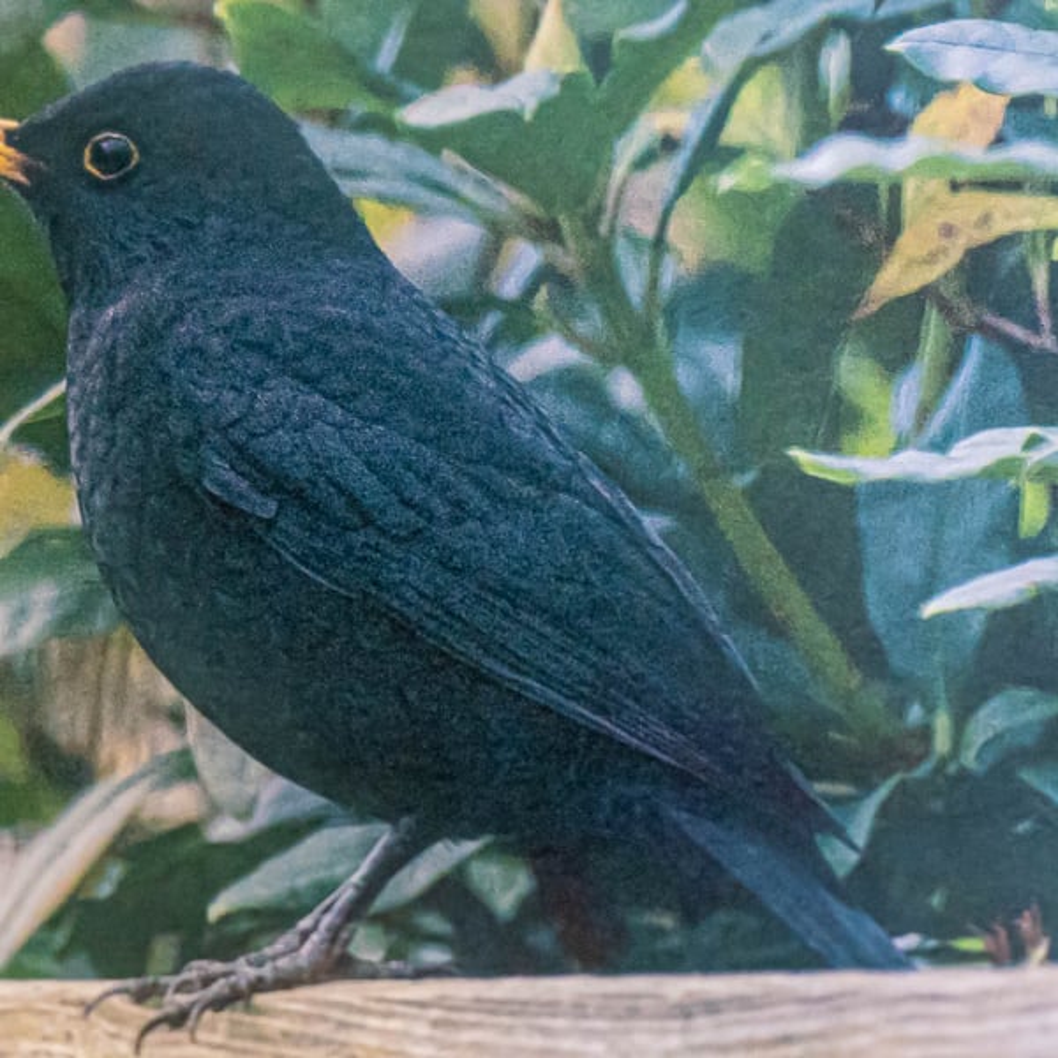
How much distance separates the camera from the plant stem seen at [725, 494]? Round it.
About 32 cm.
